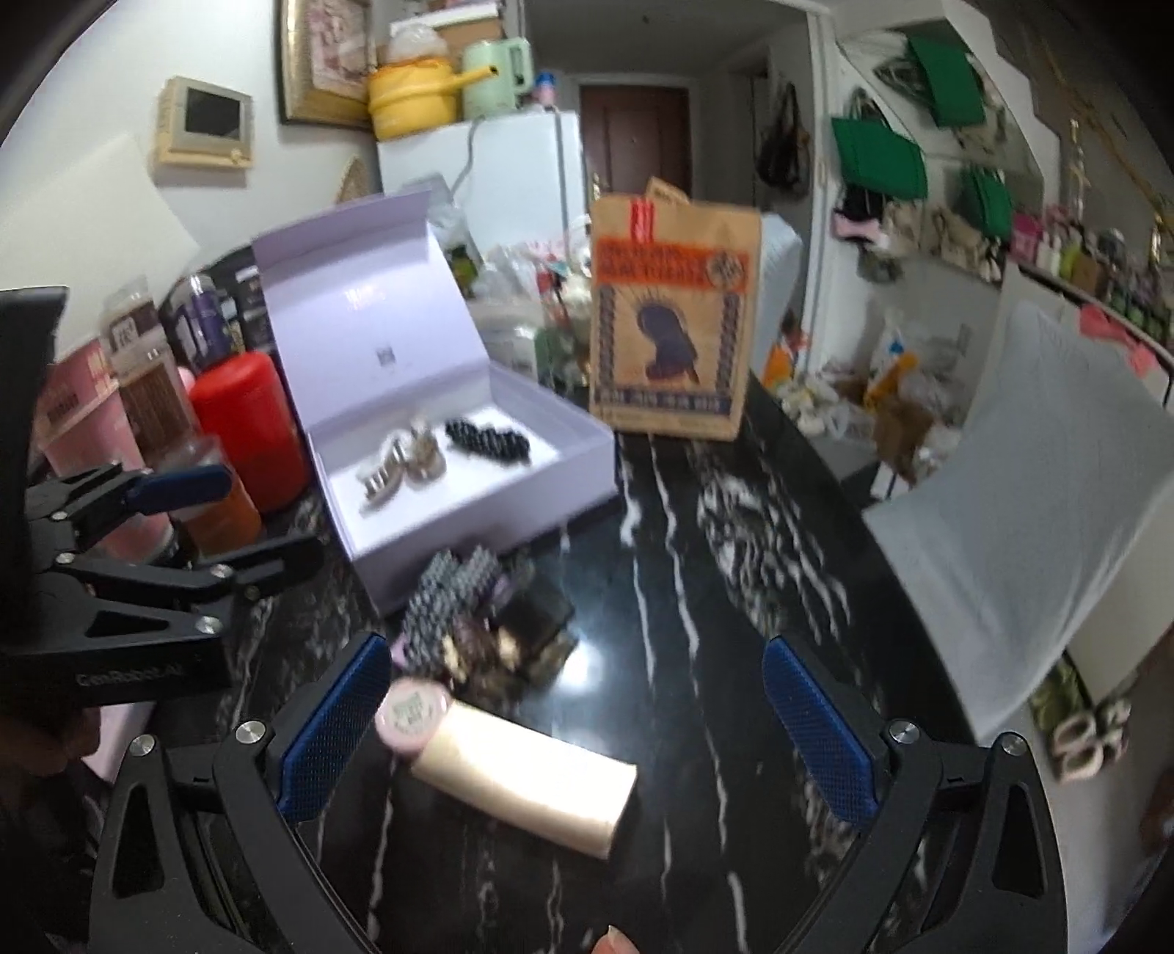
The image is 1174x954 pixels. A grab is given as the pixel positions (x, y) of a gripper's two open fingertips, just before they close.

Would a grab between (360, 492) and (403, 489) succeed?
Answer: Yes

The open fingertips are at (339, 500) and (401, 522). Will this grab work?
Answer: No

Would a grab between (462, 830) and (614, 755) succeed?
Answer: Yes

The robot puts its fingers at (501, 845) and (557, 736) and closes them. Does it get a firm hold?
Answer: Yes

